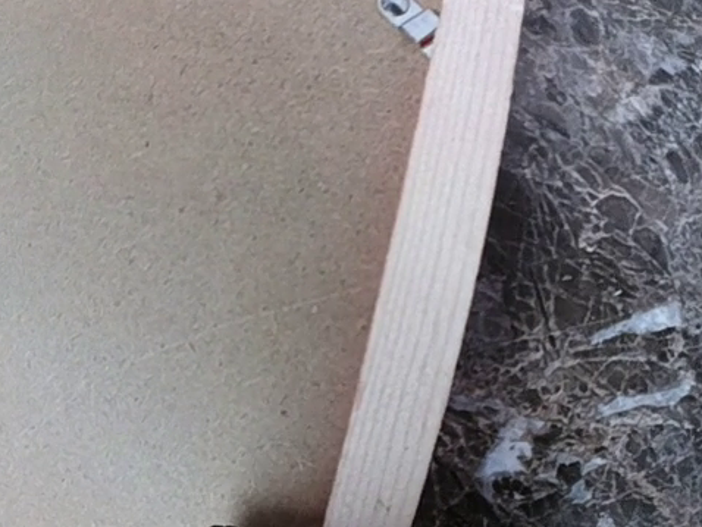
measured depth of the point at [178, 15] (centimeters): 11
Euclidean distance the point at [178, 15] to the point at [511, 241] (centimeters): 9
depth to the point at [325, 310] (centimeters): 10
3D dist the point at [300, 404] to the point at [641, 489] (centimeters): 8
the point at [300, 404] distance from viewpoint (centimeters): 10
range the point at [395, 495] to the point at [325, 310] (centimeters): 4
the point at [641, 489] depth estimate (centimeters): 9
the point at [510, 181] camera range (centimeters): 10
